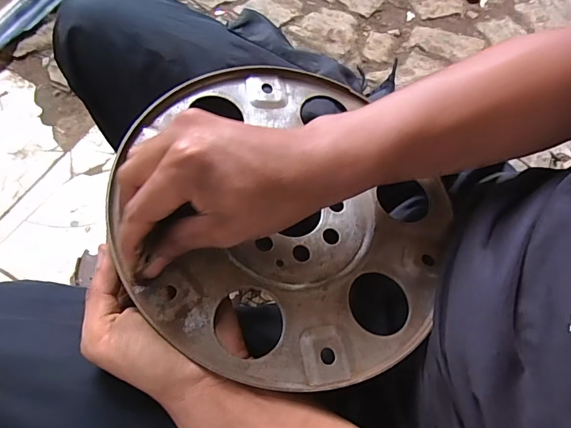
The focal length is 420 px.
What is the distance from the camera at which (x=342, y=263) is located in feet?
1.062

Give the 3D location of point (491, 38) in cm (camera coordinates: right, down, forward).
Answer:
(53.0, -45.1, 110.5)

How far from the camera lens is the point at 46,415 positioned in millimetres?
252

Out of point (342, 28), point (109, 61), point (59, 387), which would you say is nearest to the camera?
point (59, 387)

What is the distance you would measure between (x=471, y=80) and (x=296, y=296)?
195 millimetres

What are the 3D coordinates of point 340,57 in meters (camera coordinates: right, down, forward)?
(0.136, -0.392, 1.066)

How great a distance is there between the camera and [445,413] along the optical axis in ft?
0.934

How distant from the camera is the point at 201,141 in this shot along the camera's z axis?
0.764 ft

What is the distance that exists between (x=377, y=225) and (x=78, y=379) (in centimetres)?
24.5

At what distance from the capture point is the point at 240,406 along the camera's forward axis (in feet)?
0.846

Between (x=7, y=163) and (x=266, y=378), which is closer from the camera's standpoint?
(x=266, y=378)

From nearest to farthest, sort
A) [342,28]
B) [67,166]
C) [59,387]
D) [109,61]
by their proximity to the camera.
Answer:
1. [59,387]
2. [109,61]
3. [67,166]
4. [342,28]

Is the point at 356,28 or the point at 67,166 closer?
the point at 67,166

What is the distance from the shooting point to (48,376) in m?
0.263

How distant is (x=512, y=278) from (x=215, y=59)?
0.291m

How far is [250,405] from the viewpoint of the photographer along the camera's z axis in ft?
0.852

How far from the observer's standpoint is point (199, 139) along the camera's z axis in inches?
9.21

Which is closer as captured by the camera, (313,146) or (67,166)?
(313,146)

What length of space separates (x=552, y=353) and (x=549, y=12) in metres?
1.220

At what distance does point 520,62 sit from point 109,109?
338 mm

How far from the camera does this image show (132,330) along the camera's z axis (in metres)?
0.255

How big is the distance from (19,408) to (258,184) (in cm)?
20.1

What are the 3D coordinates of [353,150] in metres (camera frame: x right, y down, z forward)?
(0.042, -0.040, 0.264)
